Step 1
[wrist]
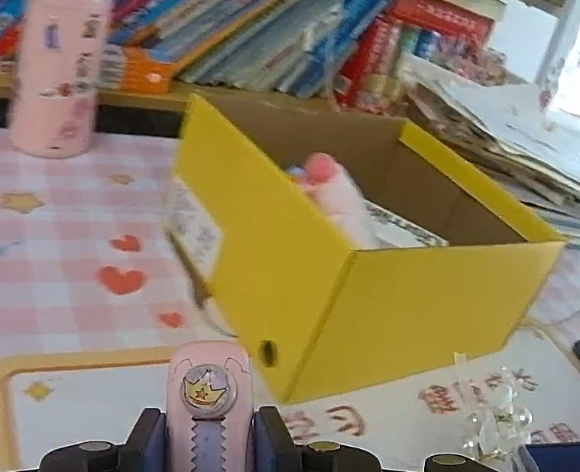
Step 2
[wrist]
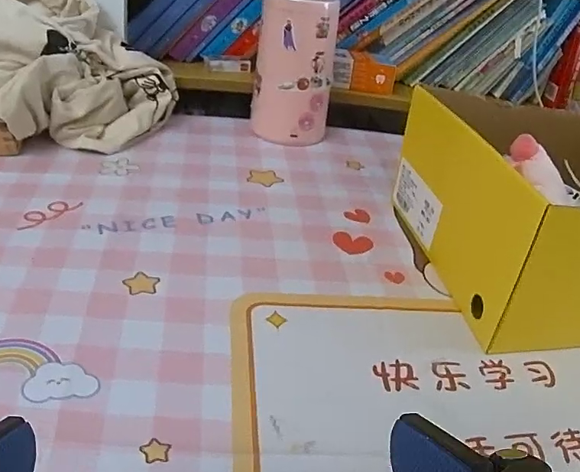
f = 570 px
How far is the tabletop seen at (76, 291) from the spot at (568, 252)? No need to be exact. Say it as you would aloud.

Three hundred twenty-nine millimetres

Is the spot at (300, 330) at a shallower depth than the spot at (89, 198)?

Yes

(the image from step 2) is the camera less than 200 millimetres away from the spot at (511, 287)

No

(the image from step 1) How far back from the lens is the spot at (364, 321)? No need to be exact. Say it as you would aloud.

Three hundred thirty millimetres

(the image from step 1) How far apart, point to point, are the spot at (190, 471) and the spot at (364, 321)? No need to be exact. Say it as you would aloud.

Two hundred twenty-three millimetres

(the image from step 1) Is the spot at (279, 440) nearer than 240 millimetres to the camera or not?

Yes

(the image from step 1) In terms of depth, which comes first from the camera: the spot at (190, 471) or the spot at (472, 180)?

The spot at (190, 471)

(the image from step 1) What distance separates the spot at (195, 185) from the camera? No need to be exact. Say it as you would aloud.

Four hundred thirty-three millimetres

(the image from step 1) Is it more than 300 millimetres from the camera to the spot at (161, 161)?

Yes

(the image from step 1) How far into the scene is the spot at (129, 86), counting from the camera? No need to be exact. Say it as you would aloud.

Six hundred nineteen millimetres

